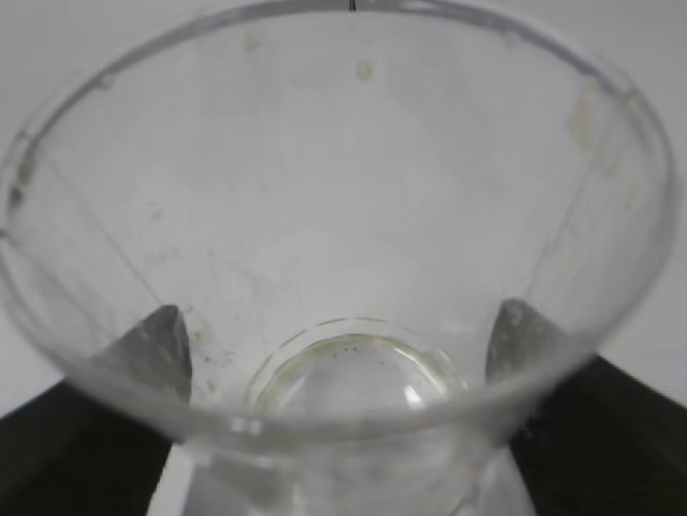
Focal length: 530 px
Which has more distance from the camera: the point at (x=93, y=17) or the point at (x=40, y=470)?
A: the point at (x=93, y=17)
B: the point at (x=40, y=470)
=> A: the point at (x=93, y=17)
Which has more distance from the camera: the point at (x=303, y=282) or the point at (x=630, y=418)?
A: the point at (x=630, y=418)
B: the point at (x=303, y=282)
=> B: the point at (x=303, y=282)
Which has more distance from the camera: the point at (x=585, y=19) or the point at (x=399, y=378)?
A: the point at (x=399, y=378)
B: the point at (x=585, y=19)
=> B: the point at (x=585, y=19)
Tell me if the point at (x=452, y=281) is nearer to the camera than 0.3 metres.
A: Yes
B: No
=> A: Yes
